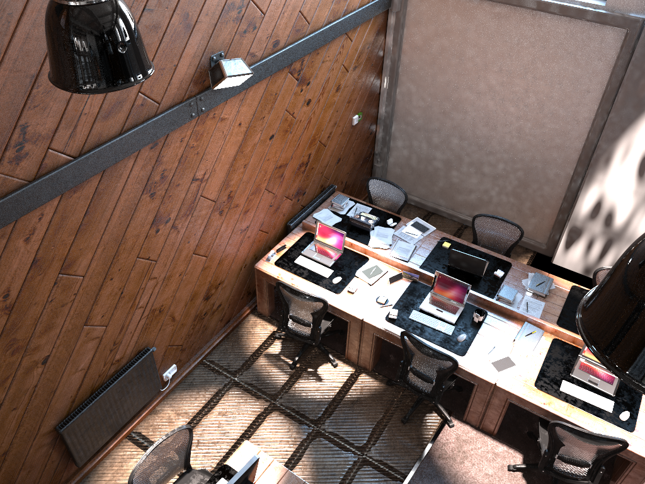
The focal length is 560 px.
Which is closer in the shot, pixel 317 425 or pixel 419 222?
pixel 317 425

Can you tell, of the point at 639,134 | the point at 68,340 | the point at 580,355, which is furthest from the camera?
the point at 639,134

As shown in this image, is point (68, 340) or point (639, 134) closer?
point (68, 340)

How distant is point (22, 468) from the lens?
4389 millimetres

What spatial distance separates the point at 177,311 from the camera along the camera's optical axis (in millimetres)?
5391

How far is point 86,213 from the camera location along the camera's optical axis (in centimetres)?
398

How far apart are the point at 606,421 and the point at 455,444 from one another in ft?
4.45

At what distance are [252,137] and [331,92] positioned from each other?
1427 millimetres

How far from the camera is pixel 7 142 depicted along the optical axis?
327 centimetres

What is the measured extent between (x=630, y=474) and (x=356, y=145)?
188 inches

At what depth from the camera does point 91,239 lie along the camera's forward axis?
4103 mm

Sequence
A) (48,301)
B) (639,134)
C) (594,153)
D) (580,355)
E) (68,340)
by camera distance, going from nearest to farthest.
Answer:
(48,301)
(68,340)
(580,355)
(639,134)
(594,153)

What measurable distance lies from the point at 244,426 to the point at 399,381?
156cm

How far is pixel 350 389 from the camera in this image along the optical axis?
5.80 m

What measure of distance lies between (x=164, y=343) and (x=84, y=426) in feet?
3.34

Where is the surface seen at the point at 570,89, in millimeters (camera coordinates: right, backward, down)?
(2765, -6231, -1704)

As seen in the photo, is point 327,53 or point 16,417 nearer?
point 16,417

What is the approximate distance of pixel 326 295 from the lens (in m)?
5.79

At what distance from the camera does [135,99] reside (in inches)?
156

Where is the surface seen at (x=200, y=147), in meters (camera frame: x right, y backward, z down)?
(-1.04, -4.77, -0.80)

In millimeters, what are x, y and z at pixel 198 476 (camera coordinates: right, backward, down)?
(-1009, -4552, 1912)

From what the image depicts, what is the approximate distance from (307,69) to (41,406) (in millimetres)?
3918

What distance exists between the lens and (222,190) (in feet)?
17.3
